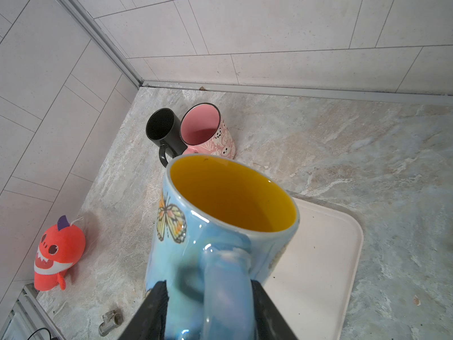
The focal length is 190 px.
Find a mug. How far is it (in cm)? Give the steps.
Location: (203, 124)
Edges: (181, 126), (229, 132)
Span in pixels = √((229 − 181)² + (132 − 126)²) = 48 px
Real span ≈ 9.7 cm
Distance = focal length × real span / span in pixels = 190 × 9.7 / 48 = 38.4 cm
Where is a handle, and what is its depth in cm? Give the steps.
Location: (164, 146)
Edges: (163, 144), (163, 165)
Span in pixels = 165 − 144 = 21 px
Real span ≈ 4.6 cm
Distance = focal length × real span / span in pixels = 190 × 4.6 / 21 = 41.6 cm
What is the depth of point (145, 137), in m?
0.586
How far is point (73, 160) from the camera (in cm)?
61.6
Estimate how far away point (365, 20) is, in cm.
29.9
